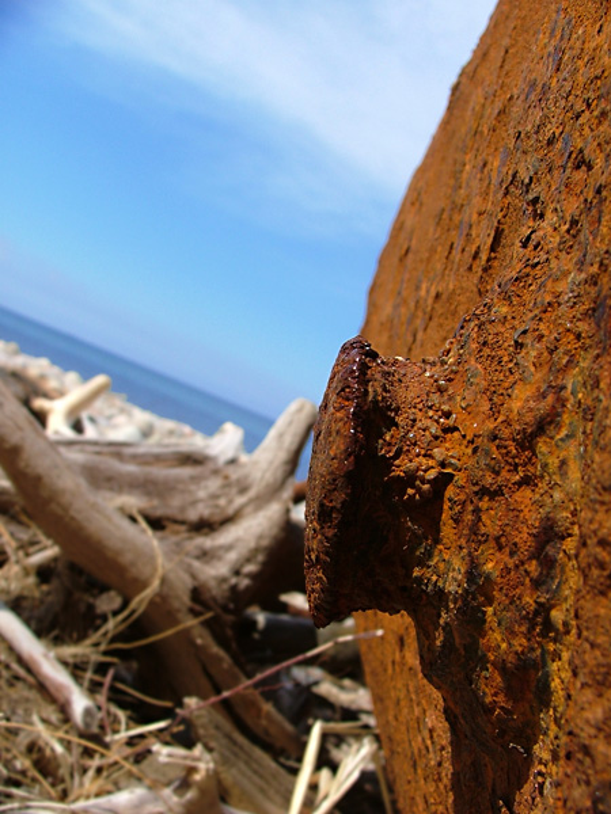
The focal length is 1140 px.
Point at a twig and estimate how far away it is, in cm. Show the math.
Pixel: (277, 669)
Endpoints: (177, 718), (380, 628)
Span in pixels = √((380 − 177)² + (718 − 628)²) = 222 px
Real span ≈ 11.0 cm
Distance from the camera = focal length × real span ÷ span in pixels = 1140 × 11.0 ÷ 222 = 56.5 cm
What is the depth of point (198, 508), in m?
0.768
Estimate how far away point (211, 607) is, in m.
0.668
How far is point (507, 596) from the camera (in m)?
0.278
